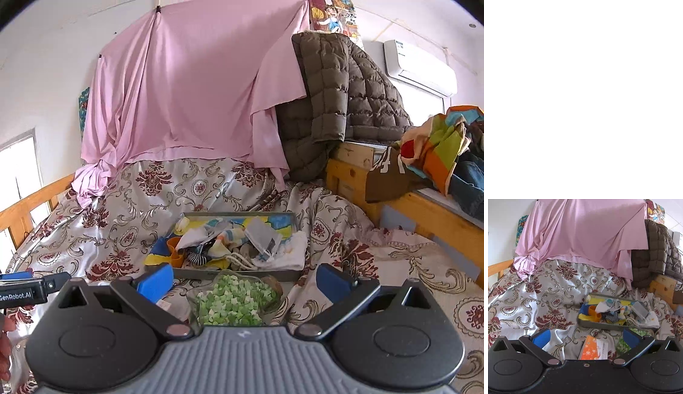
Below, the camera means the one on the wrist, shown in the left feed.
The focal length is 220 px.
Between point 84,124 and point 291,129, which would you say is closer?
point 291,129

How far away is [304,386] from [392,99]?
38.92 inches

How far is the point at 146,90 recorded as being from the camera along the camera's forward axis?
0.966m

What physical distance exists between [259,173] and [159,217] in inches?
15.10

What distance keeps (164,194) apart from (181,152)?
0.222 metres

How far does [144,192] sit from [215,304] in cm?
53.2

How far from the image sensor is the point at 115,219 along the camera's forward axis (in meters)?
0.636

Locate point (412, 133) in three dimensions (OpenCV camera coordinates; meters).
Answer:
(0.379, -0.174, 0.381)

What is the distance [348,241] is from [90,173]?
100.9 centimetres

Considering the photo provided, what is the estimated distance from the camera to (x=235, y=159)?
2.990ft

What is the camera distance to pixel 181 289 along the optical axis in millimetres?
440

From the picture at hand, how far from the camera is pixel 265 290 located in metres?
0.363

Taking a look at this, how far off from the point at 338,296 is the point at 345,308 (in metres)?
0.035

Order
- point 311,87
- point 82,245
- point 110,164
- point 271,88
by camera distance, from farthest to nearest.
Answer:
point 110,164, point 271,88, point 311,87, point 82,245

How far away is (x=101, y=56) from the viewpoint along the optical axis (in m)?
0.874

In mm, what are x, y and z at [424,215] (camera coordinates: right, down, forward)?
(351, 11, 336)

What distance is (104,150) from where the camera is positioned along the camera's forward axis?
996 mm

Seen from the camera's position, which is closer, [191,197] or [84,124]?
[191,197]

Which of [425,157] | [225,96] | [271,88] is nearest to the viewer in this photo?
[425,157]

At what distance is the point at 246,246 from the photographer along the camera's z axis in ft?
1.600

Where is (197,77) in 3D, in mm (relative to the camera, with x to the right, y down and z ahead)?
(-241, -669, 973)

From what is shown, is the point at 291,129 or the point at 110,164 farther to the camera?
the point at 110,164

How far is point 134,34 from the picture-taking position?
86.4 cm
